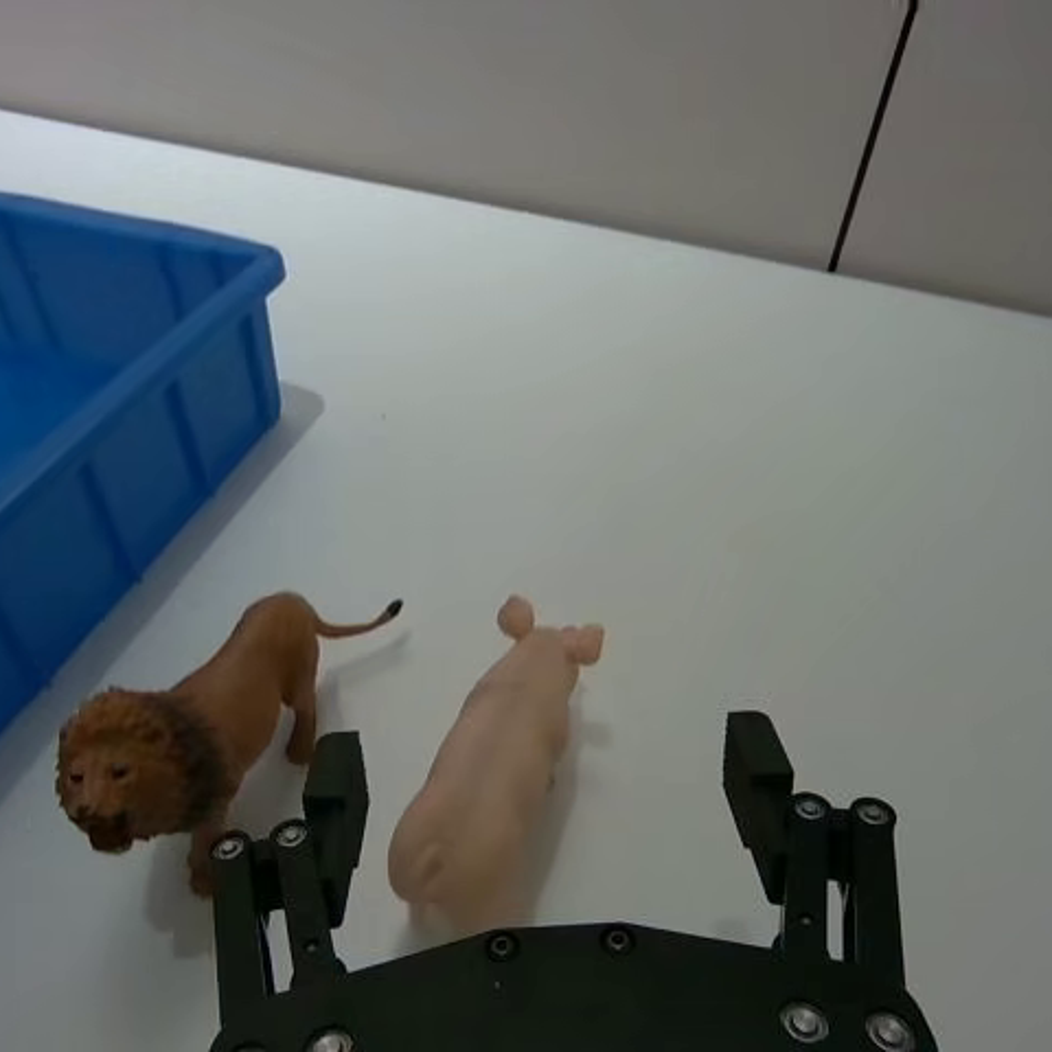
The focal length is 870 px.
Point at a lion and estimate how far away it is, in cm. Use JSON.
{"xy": [183, 737], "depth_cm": 18.6}
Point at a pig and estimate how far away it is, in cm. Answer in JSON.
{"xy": [492, 744], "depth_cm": 21.3}
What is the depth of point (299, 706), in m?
0.241
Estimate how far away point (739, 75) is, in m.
0.452
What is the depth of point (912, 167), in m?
0.452
